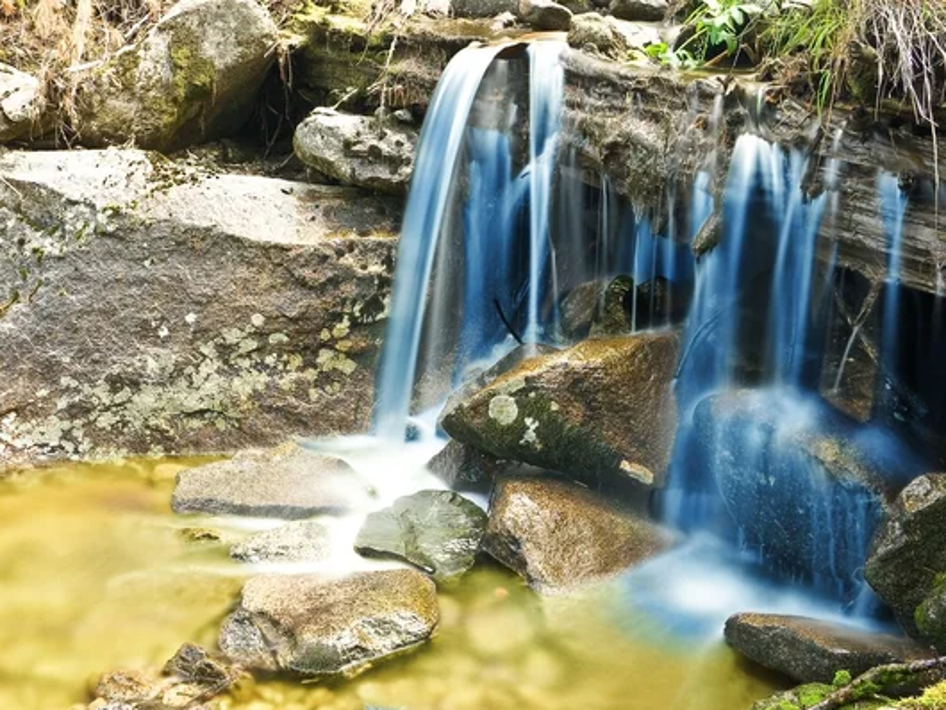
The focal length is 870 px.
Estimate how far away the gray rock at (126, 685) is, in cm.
355.1
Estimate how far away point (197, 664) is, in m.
3.627
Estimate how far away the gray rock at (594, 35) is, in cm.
535.2
